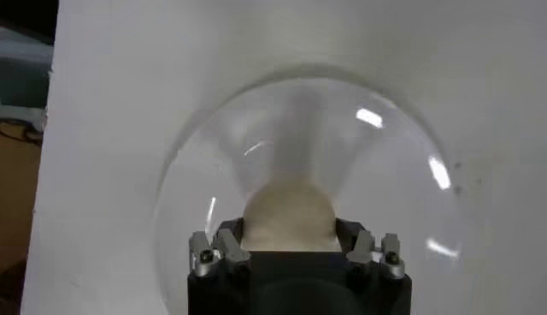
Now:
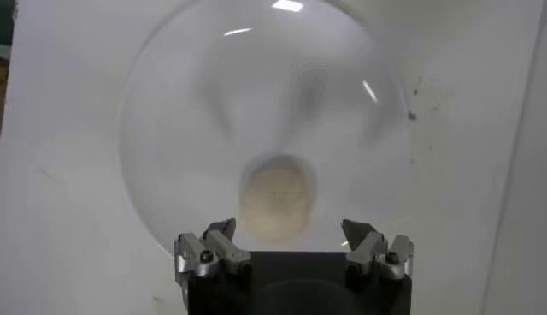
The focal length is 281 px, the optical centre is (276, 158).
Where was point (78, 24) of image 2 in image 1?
[107, 125]
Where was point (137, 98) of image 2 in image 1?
[171, 202]
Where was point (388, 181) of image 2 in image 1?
[439, 263]
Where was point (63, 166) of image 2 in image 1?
[95, 275]
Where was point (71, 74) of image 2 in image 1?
[101, 177]
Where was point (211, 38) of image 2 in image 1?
[246, 132]
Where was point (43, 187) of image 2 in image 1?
[73, 300]
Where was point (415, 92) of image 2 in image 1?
[458, 166]
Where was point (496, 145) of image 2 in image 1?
out of view
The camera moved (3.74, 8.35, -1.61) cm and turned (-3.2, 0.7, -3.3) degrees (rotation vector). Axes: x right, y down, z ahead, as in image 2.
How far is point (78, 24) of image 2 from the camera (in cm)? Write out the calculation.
In image 1: (107, 125)
Lens distortion: small
With the camera's turn undone = (107, 125) rotated by (3.2, -0.7, 3.3) degrees = (103, 99)
Disparity in y = 99 − 24 = 75 px
Pixels from centre = 99 − 158 = -59 px
Depth = (focal length × move down − pixels from centre × move ahead) / disparity = (281 × 8.35 − (-59) × (-1.61)) / 75 = (2346.35 − 94.99) / 75 = 2251.36 / 75 = 30.0 cm
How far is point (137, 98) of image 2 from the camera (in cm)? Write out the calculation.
In image 1: (171, 202)
Lens distortion: small
With the camera's turn undone = (171, 202) rotated by (3.2, -0.7, 3.3) degrees = (166, 180)
Disparity in y = 180 − 98 = 82 px
Pixels from centre = 180 − 158 = 22 px
Depth = (focal length × move down − pixels from centre × move ahead) / disparity = (281 × 8.35 − 22 × (-1.61)) / 82 = (2346.35 − (-35.42)) / 82 = 2381.77 / 82 = 29.0 cm
